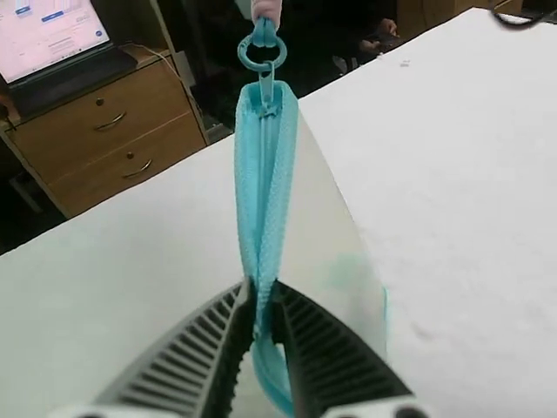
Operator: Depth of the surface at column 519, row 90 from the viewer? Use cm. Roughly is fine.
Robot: 44 centimetres
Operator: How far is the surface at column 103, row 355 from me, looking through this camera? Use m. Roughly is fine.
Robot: 0.32 metres
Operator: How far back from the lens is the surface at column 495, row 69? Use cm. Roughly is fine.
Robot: 48 centimetres
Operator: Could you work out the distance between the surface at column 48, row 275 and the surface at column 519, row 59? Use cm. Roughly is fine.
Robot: 59 centimetres
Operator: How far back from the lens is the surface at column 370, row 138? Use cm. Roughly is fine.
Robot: 44 centimetres
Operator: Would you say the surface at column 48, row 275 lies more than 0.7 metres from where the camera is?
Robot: no
